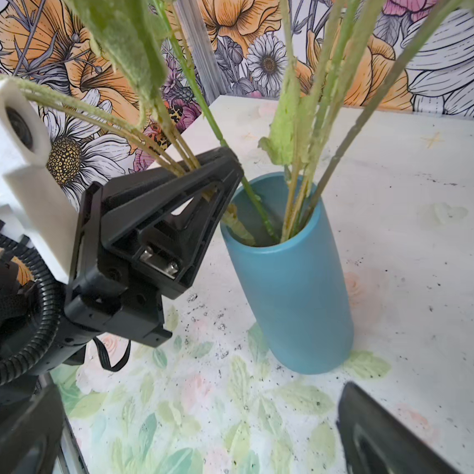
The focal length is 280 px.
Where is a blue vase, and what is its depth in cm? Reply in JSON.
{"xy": [291, 274], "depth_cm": 19.5}
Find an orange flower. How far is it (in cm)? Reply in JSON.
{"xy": [377, 59], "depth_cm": 48.5}
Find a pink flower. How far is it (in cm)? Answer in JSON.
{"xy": [197, 388], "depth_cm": 36.0}
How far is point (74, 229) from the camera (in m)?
0.160
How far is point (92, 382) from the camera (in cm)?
42.9
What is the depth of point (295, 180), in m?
0.174
